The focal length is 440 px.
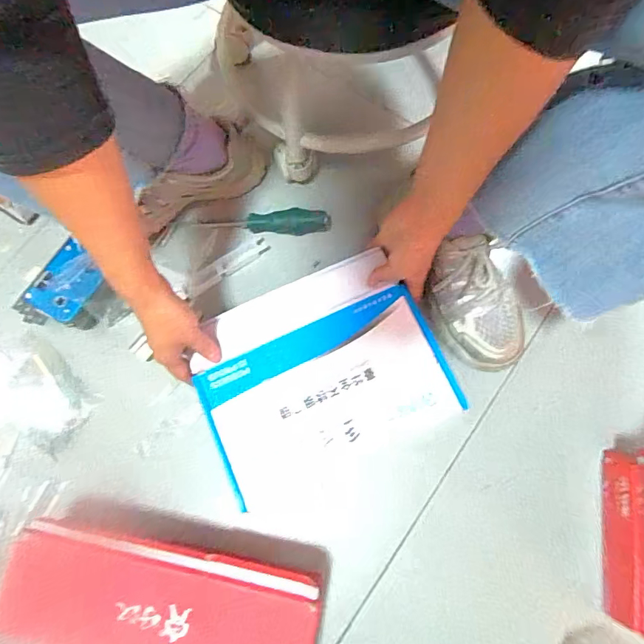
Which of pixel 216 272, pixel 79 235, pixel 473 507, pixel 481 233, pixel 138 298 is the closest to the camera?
pixel 79 235

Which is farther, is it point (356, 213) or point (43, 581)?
point (356, 213)

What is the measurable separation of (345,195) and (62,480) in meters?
0.475

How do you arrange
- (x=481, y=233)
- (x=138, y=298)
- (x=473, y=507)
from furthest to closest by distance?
(x=473, y=507) > (x=481, y=233) > (x=138, y=298)

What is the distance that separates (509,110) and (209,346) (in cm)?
33.4

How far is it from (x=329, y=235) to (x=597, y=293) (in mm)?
314

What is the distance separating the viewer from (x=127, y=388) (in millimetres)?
515

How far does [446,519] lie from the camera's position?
18.54 inches

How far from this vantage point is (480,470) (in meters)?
0.483

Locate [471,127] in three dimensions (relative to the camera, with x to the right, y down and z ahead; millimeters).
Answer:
(106, -138, 309)

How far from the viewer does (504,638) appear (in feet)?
1.401

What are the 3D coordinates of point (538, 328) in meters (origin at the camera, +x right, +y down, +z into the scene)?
(0.263, 0.008, 0.527)

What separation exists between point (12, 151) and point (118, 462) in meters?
0.359

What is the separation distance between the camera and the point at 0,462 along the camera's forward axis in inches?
19.60

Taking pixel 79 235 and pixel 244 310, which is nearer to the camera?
pixel 79 235

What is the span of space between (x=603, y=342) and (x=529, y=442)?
159 mm

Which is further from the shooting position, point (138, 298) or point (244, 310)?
point (244, 310)

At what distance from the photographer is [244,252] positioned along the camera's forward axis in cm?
55.4

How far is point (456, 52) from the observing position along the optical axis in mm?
291

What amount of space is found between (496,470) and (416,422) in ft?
0.380

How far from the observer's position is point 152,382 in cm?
51.9

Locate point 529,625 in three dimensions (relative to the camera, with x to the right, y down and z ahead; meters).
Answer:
(0.205, 0.299, 0.430)

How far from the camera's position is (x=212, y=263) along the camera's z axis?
54.4 cm
